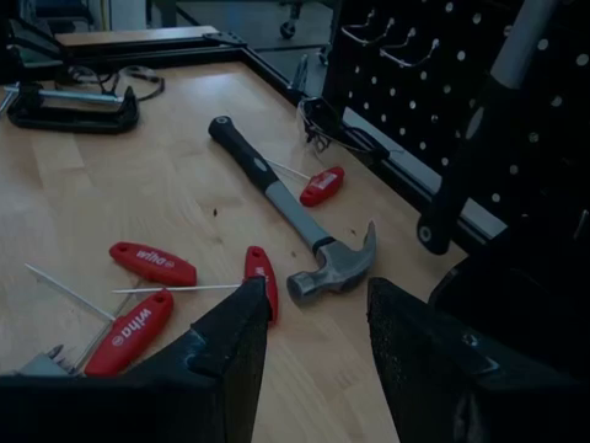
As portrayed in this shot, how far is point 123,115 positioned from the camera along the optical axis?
1.579 ft

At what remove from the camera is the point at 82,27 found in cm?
181.0

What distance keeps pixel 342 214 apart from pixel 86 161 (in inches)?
11.10

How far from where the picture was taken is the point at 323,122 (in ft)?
1.781

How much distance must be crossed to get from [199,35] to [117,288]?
1.899 ft

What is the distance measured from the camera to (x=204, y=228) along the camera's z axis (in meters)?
0.374

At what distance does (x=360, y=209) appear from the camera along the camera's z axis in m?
0.430

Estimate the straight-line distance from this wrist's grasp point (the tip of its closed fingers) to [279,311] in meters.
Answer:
0.214

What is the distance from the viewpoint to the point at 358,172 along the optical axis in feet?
1.583

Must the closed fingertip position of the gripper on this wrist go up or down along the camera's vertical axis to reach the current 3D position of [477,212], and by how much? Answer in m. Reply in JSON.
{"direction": "up", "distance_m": 0.028}

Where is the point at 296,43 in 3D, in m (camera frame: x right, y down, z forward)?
(0.012, -1.438, 3.232)

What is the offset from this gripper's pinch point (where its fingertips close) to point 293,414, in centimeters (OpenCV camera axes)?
(-0.7, 10.6, 14.9)

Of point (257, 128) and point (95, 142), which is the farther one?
point (257, 128)

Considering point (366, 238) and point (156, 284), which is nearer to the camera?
point (156, 284)

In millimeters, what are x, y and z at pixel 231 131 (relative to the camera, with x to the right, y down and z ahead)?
(-76, -107, 472)

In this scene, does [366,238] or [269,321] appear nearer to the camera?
[269,321]

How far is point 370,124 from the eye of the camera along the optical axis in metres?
0.498

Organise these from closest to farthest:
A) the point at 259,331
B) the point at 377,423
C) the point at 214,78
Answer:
the point at 259,331
the point at 377,423
the point at 214,78

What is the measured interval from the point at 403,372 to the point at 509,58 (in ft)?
0.840

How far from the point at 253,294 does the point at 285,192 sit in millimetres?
319

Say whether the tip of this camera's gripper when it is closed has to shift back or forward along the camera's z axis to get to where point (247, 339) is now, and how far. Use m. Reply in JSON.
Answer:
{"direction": "back", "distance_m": 0.037}

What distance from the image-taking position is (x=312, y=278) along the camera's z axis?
323mm

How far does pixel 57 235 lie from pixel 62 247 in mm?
17

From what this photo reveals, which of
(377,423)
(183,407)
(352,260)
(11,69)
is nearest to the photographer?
(183,407)

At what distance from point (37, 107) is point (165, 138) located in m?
0.157

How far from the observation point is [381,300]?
3.60 inches

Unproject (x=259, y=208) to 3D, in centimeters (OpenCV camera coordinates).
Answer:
(-3.6, -1.3, 40.7)
